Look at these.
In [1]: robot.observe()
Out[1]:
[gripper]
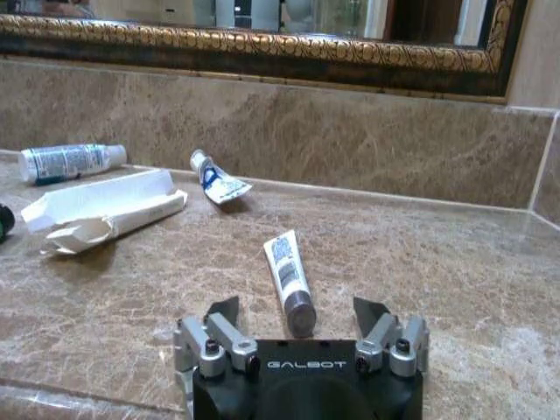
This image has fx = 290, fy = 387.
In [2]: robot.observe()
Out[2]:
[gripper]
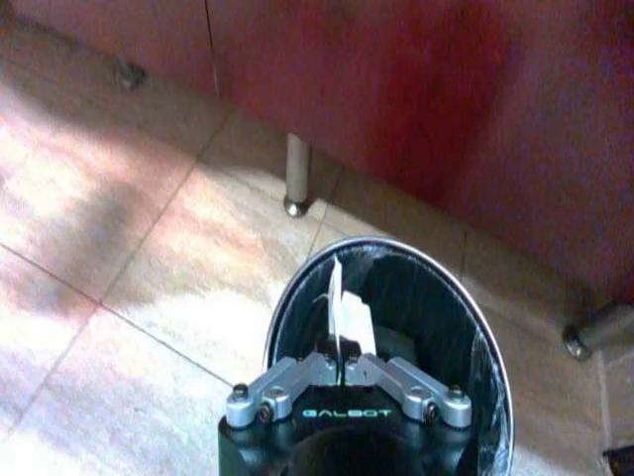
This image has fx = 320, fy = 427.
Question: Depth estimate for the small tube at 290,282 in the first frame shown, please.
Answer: 22.2 centimetres

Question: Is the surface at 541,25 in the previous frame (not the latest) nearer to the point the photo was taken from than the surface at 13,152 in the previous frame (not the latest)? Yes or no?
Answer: Yes

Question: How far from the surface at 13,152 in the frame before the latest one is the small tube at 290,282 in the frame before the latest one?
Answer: 60.5 centimetres

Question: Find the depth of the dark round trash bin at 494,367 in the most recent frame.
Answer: 29.5 centimetres

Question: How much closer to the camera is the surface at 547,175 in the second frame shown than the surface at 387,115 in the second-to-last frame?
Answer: 7.6 centimetres

